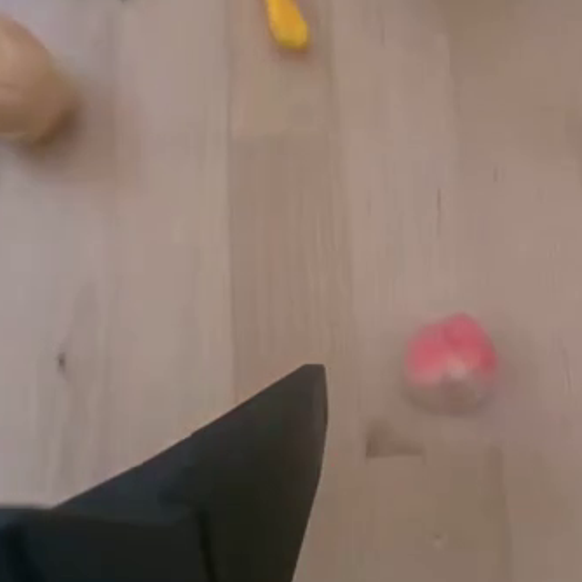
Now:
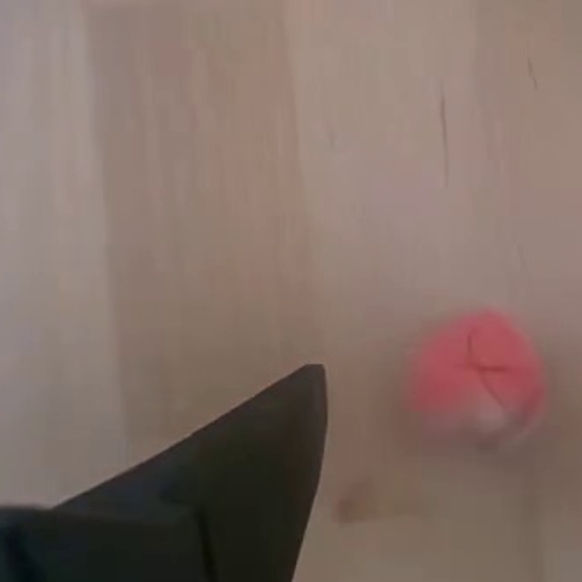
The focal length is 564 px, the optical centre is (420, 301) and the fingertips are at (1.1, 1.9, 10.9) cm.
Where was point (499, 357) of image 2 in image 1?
[468, 343]
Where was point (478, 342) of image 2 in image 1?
[455, 334]
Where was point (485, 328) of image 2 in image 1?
[460, 325]
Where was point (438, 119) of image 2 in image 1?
[435, 201]
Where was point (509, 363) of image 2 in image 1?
[475, 348]
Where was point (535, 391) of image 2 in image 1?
[492, 367]
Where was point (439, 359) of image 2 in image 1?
[430, 346]
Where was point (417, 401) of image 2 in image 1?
[417, 374]
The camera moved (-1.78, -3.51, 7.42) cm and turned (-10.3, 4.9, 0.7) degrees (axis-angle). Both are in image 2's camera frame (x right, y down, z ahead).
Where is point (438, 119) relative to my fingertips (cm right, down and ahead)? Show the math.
Same point in image 1: (435, 201)
Lens distortion: small
With the camera's turn undone = (435, 201) rotated by (10.3, -4.9, -0.7) degrees = (384, 92)
Parallax in x = 384 - 438 = -54 px
Pixels from centre = 384 - 420 = -36 px
Depth = (focal length × move right - pixels from centre × move ahead) / parallax = (564 × (-1.78) - (-36) × 7.42) / (-54) = (-1003.92 - (-267.12)) / (-54) = -736.8 / (-54) = 13.6 cm
Right of the camera = (x - centre x) × depth / focal length = (438 - 420) × 13.6 / 564 = 0.4 cm
Down from the camera = (y - centre y) × depth / focal length = (119 - 301) × 13.6 / 564 = -4.4 cm
Offset = (right, down, depth) - fingertips = (0.4, -4.4, 13.6) - (1.1, 1.9, 10.9) = (-0.7, -6.3, 2.7) cm
Between the fingers? no
